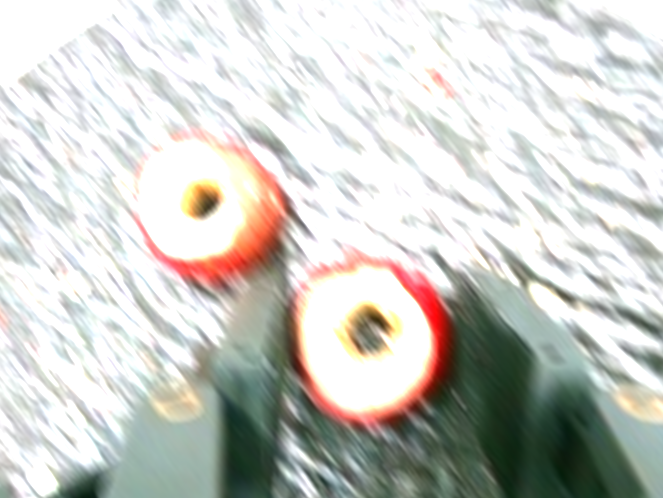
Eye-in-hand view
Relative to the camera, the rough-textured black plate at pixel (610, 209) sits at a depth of 10.7 cm.
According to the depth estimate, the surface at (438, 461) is 11.0 cm from the camera.
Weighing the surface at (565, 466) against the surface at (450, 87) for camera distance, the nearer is the surface at (565, 466).
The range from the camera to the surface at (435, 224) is 11.6 cm.
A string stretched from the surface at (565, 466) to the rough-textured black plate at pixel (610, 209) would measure 5.8 cm.
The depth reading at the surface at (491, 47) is 11.3 cm.
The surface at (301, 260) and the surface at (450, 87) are 4.8 cm apart.
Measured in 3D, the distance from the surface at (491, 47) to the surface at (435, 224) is 3.8 cm.
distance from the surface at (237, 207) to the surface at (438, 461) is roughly 6.4 cm
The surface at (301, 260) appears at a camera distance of 12.1 cm.
